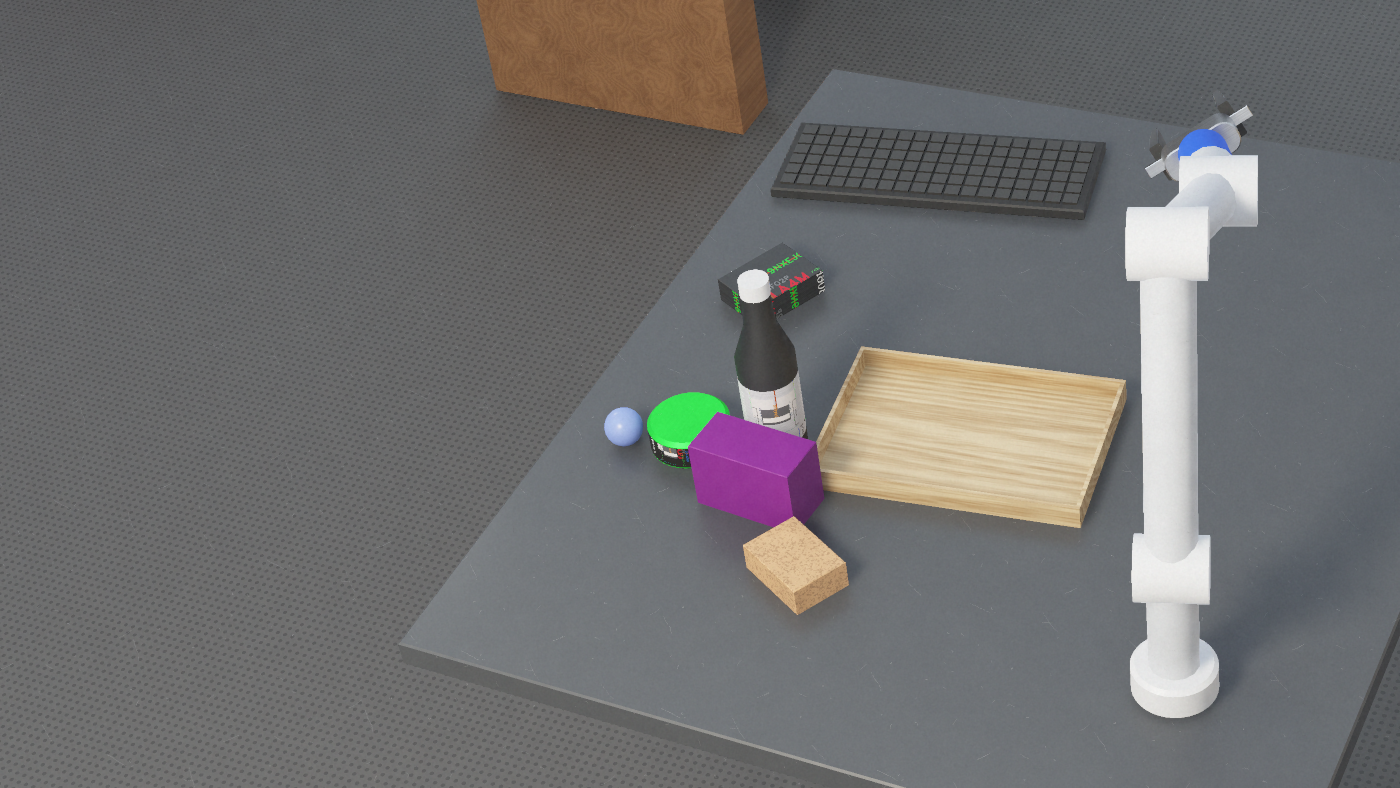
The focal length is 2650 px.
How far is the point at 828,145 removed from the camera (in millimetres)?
3049

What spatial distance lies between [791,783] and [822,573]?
3.086 feet

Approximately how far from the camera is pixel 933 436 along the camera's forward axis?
8.743 feet

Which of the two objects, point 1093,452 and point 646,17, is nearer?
point 1093,452

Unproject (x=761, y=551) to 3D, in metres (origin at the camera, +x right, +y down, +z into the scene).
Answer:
(0.059, 0.150, 2.532)

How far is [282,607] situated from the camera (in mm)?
3754

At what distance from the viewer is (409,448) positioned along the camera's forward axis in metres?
3.979

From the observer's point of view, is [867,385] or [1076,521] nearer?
[1076,521]

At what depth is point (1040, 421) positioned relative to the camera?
104.73 inches

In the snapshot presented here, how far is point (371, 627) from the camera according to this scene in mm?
3699

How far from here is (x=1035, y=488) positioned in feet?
8.490

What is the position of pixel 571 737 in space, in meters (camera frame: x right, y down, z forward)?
(-0.169, 0.452, 3.491)

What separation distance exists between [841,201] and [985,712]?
0.790m

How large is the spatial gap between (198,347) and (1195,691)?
2.301m

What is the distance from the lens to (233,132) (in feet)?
15.404

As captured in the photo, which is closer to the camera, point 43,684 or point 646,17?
point 43,684

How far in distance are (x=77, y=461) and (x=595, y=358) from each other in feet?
2.650
